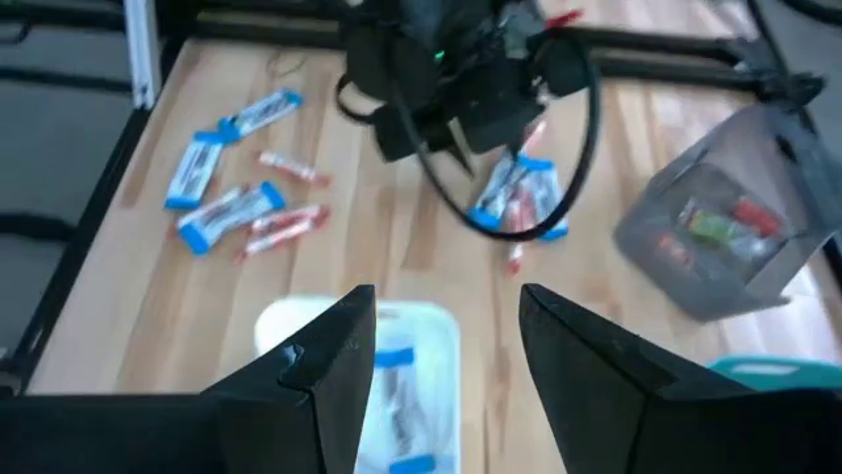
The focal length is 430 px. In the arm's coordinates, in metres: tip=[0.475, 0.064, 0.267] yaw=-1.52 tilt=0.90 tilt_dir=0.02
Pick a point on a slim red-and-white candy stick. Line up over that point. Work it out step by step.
Slim red-and-white candy stick: at (294, 169)
Where the gripper would land: (421, 426)
Error right in the image ~ -0.129 m
Error up in the image ~ 0.237 m
Image right, in the arm's axes = (cos(yaw), sin(yaw)) = (cos(-1.52), sin(-1.52)) = (0.051, -0.999)
Image up, in the arm's axes = (-sin(yaw), cos(yaw)) = (0.999, 0.051)
Move = error right * image right + error up * image up = -0.129 * (0.051, -0.999) + 0.237 * (0.999, 0.051) = (0.230, 0.141) m
Target = tip + move = (0.475, 0.064) + (0.230, 0.141) = (0.705, 0.205) m
Distance to move = sqrt(0.230**2 + 0.141**2) = 0.270 m
Lined up before moving (within 0.02 m)? 0.270 >= 0.02, so no
